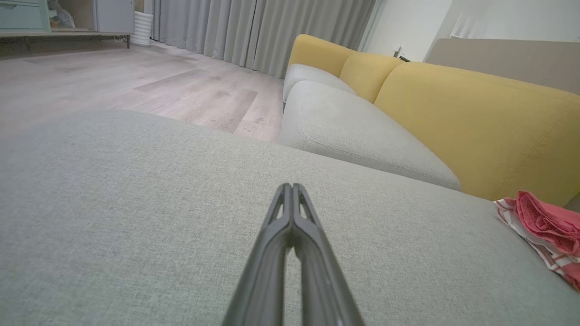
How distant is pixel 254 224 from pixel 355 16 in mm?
3831

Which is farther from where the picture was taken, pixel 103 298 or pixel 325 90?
pixel 325 90

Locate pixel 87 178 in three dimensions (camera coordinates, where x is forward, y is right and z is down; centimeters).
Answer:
(21.0, -19.9, 0.6)

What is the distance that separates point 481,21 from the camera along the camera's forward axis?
1.501 meters

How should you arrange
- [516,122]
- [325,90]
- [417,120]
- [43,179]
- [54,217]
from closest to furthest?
[54,217], [43,179], [516,122], [417,120], [325,90]

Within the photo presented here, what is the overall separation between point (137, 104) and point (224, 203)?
4.446ft

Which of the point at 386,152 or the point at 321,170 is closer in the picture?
the point at 321,170

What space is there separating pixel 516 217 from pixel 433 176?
0.289 meters

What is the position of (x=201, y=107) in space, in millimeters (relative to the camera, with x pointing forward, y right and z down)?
(1500, -600, -448)

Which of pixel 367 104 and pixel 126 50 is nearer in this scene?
pixel 367 104

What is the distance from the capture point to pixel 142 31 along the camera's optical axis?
8.238ft

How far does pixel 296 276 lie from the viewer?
0.182 metres

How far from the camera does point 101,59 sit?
5.726ft

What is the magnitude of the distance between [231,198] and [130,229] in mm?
94

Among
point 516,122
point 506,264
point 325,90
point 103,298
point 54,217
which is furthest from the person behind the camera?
point 325,90

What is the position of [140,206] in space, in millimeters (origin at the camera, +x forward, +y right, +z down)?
(198, -136, 30)

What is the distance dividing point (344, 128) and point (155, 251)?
24.23 inches

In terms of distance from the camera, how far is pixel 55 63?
1408mm

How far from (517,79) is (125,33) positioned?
3136 millimetres

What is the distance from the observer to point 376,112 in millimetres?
1111

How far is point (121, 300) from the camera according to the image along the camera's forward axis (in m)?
0.135

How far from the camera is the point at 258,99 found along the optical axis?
2059 mm

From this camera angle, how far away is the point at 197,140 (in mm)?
339
